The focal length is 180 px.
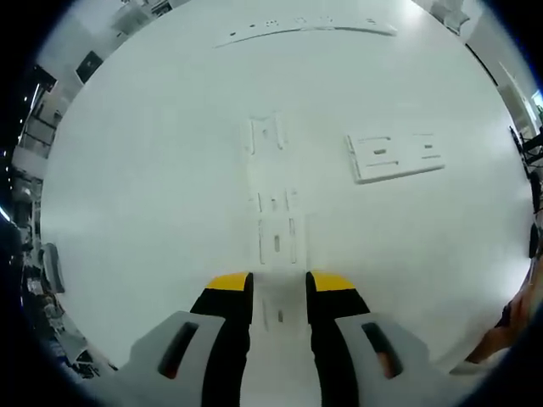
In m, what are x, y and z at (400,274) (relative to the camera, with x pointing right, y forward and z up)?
(0.104, 0.114, -0.065)

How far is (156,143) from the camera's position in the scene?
0.165 metres

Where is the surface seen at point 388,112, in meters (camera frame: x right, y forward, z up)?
(0.110, 0.137, 0.084)

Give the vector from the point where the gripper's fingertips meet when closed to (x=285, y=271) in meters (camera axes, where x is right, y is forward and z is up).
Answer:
(0.009, 0.003, -0.006)

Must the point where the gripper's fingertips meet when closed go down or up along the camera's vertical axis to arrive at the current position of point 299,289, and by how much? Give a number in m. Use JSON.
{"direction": "down", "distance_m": 0.020}

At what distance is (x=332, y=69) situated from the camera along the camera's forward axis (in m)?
0.152

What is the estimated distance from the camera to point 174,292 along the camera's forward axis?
135mm

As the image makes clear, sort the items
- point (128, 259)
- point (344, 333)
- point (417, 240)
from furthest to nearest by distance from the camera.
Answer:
point (128, 259), point (417, 240), point (344, 333)

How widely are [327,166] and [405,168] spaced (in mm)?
75

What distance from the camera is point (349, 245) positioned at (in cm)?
12.5

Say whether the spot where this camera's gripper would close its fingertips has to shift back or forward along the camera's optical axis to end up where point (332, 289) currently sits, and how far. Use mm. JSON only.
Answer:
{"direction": "back", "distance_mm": 39}

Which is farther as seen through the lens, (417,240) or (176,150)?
(176,150)

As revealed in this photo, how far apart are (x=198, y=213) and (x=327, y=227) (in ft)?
0.350

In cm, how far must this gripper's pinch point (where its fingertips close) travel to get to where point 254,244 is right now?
2.3

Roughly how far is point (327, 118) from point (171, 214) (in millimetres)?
168

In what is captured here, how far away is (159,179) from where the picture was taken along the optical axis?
15.6 cm

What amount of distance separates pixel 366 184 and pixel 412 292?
0.109 metres

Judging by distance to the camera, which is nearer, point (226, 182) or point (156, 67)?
point (226, 182)

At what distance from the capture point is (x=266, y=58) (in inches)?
6.53

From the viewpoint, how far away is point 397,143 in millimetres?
132

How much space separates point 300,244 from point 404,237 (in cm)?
8.9

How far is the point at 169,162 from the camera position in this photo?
15.8cm

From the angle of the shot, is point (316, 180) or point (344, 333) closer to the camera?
point (344, 333)

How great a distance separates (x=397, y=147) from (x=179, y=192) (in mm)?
205

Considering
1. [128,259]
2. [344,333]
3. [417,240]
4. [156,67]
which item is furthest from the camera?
[156,67]

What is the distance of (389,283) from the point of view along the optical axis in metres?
0.114

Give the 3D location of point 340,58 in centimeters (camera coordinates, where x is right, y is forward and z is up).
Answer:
(7.5, 15.4, 16.4)
